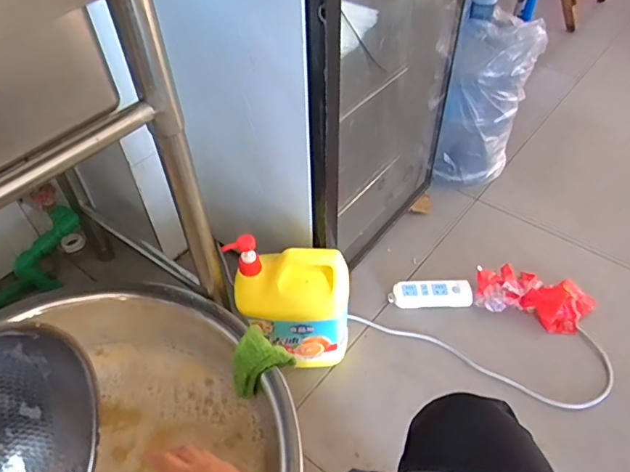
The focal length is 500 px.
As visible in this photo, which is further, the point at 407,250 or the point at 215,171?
the point at 407,250

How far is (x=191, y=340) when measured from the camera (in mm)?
869

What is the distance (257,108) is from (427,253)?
58.8cm

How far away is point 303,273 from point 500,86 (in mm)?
574

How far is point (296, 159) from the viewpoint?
0.781m

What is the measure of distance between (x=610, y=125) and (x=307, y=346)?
1.010 m

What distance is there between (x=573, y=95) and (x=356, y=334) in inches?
32.93

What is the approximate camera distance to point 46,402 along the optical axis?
432 millimetres

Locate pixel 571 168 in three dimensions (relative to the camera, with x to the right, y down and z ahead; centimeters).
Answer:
(76.4, -19.9, 150.2)

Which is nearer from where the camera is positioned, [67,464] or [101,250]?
[67,464]

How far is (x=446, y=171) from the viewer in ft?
3.879

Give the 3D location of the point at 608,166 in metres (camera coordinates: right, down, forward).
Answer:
(0.827, -0.194, 1.424)

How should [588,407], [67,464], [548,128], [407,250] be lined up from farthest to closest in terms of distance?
[548,128]
[407,250]
[588,407]
[67,464]

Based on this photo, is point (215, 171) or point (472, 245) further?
point (472, 245)

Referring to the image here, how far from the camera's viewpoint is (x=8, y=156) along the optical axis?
0.478m

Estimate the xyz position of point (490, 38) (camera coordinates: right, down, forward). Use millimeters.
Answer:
(343, -387, 992)

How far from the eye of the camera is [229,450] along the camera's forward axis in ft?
2.452

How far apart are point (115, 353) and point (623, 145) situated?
4.366ft

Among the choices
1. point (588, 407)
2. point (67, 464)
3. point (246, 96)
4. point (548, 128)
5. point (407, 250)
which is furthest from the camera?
point (548, 128)

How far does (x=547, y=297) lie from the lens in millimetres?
983

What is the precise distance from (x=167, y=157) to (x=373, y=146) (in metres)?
0.604

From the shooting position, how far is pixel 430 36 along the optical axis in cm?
106.5

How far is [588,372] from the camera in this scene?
0.918m
